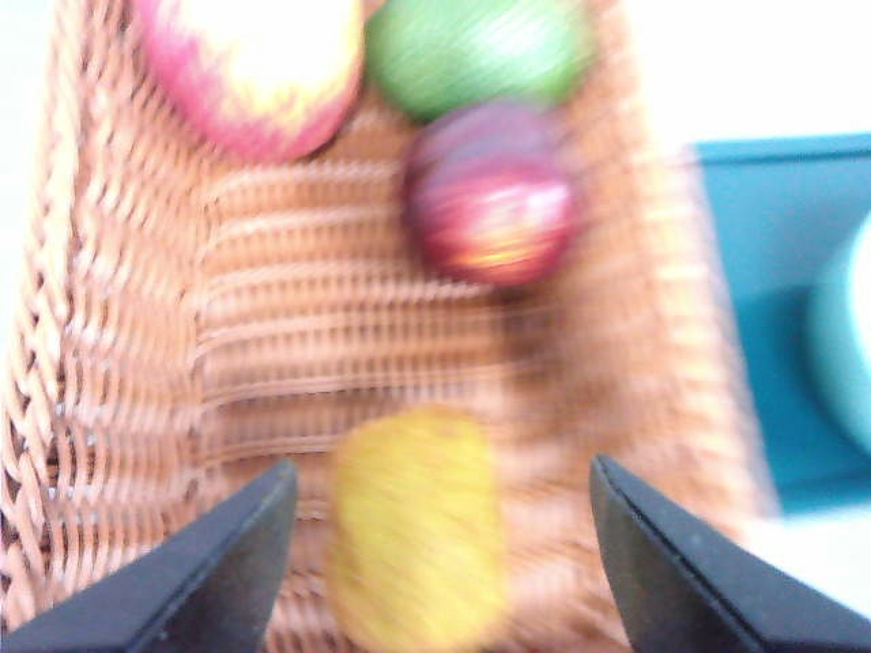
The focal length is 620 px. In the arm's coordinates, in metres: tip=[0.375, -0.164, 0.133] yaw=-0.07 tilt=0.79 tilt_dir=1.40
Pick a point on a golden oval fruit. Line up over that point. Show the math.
Golden oval fruit: at (415, 532)
Going straight down, the gripper lands at: (431, 510)
Error right in the image: about -0.005 m
Error up in the image: about -0.005 m
Image right, in the arm's axes = (cos(yaw), sin(yaw)) = (cos(-0.07), sin(-0.07)) = (0.998, -0.070)
Image up, in the arm's axes = (-sin(yaw), cos(yaw)) = (0.070, 0.998)
Move = error right * image right + error up * image up = -0.005 * (0.998, -0.070) + (-0.005) * (0.070, 0.998) = (-0.005, -0.005) m
Goal = tip + move = (0.375, -0.164) + (-0.005, -0.005) = (0.370, -0.169) m
Length of the move = sqrt((-0.005)^2 + (-0.005)^2) = 0.007 m
Lined up before the move (within 0.02 m)? 0.007 < 0.02, so yes
